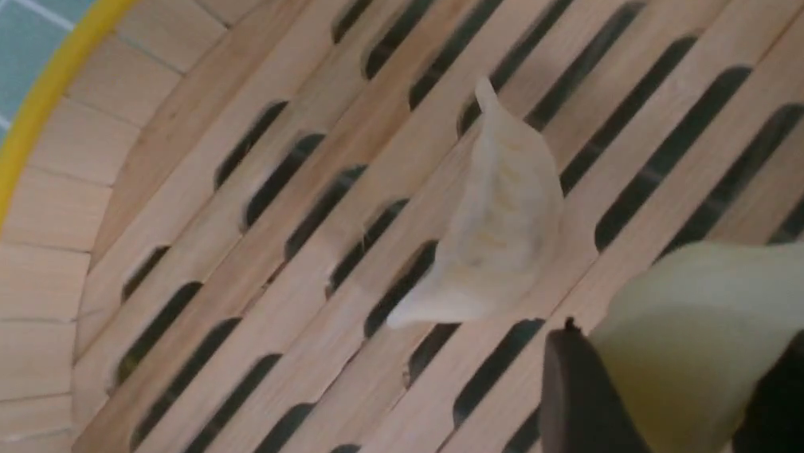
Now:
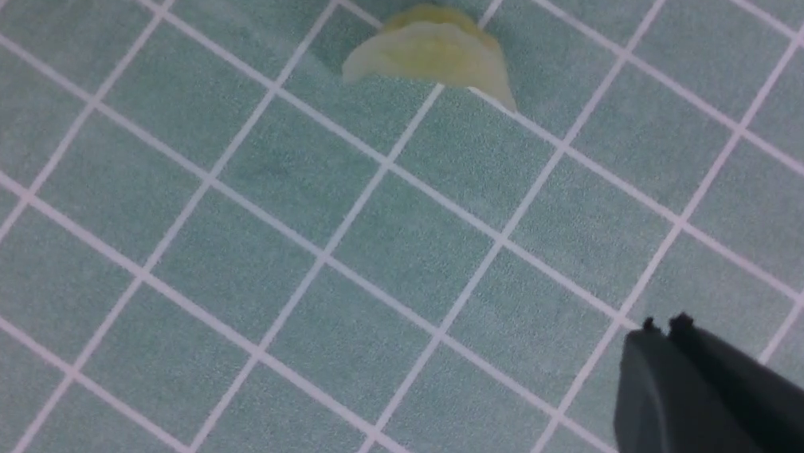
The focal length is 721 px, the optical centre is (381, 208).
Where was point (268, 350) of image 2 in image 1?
out of view
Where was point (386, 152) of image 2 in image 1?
out of view
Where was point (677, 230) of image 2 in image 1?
out of view
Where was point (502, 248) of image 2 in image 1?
out of view
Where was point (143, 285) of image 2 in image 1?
out of view
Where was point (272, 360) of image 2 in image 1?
out of view
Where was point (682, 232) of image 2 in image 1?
out of view
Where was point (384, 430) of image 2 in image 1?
out of view
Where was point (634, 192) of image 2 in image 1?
out of view
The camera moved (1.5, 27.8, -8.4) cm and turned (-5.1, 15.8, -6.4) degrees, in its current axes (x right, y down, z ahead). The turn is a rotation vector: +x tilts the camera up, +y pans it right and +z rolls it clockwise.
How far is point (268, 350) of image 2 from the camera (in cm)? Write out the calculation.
Match in image 1: out of view, so can't triangulate
Depth by eye ~ 24.7 cm
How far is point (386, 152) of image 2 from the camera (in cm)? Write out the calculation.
Match in image 1: out of view, so can't triangulate
Depth by eye ~ 25.3 cm
